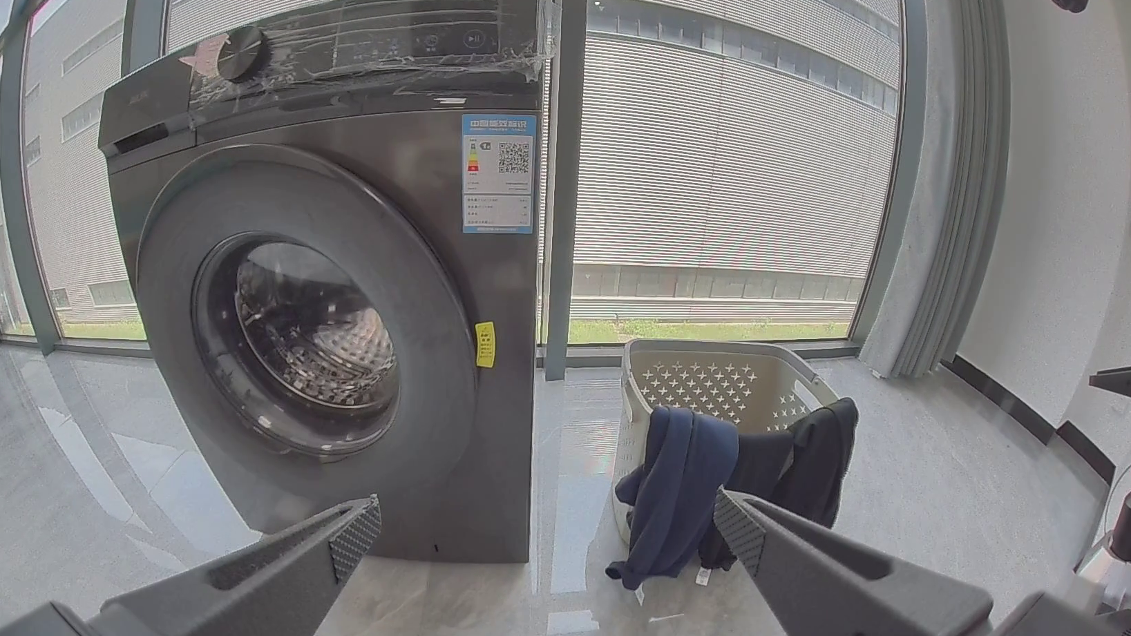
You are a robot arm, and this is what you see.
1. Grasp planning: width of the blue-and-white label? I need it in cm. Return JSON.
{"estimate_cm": 6.4}
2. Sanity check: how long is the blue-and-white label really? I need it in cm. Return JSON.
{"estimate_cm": 10.8}
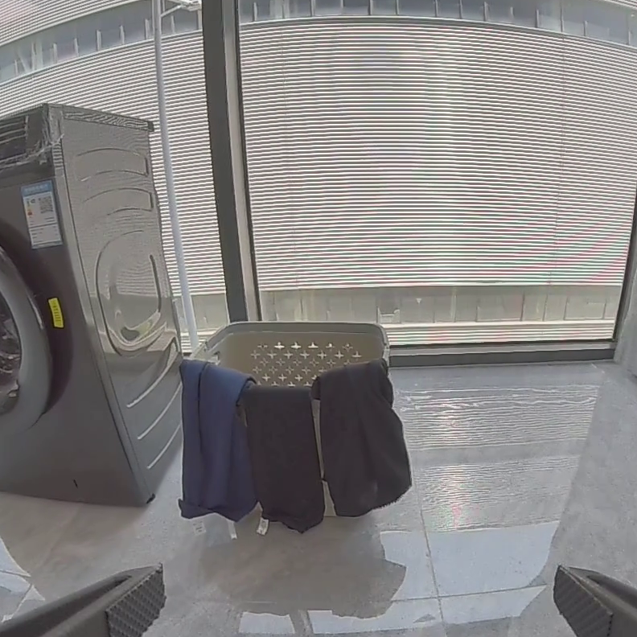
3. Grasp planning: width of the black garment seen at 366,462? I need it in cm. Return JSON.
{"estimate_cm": 14.2}
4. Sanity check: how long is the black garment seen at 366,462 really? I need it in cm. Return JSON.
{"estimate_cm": 24.9}
